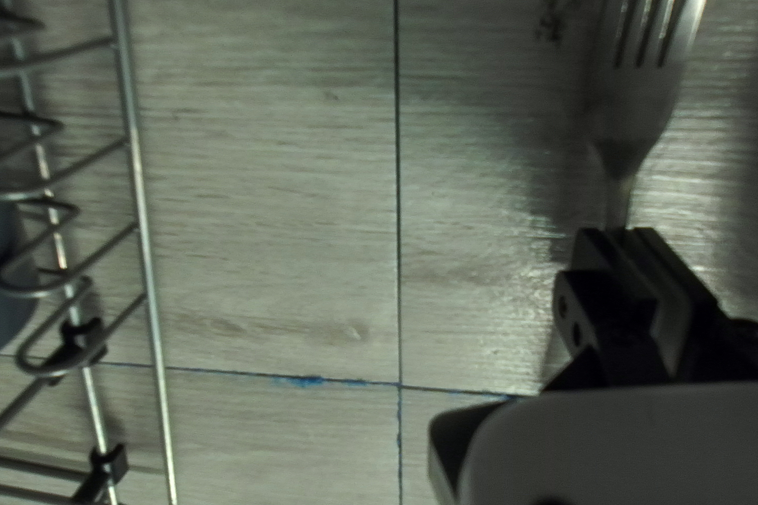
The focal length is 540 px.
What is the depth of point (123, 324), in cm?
20.4
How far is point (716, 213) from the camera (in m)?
0.156
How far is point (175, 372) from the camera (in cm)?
21.6
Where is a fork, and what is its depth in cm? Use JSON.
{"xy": [648, 27], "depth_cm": 13.0}
